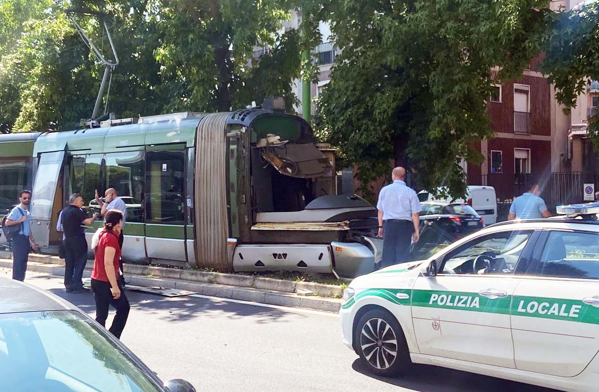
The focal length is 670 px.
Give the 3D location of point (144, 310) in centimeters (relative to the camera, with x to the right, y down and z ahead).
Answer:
(-227, 168, 980)

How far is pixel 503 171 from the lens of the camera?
101ft

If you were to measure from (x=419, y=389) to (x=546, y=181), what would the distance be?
23.8m

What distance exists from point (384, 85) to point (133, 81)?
30.3ft

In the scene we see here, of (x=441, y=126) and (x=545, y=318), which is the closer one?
(x=545, y=318)

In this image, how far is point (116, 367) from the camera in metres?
3.13

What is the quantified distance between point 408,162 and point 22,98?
46.4 feet

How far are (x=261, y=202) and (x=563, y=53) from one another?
19.2ft

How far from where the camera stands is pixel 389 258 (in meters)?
9.98

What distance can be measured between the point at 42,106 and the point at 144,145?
891cm

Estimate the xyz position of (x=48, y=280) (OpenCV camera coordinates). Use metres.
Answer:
(-4.99, 1.67, 13.26)

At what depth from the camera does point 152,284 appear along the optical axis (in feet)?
40.7

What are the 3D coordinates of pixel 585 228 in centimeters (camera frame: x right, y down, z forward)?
(220, 25, 513)

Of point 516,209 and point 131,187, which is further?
point 131,187

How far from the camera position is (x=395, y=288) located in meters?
6.12

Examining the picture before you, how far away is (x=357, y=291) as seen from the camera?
6516 millimetres

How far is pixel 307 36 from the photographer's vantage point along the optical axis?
1456 cm

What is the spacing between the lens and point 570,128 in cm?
3103

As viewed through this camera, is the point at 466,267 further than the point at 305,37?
No

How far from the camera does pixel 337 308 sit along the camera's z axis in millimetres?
9570

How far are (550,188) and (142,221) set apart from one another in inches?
760

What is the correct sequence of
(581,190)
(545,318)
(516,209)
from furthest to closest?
(581,190) > (516,209) > (545,318)

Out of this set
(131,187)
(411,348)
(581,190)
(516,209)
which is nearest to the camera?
(411,348)
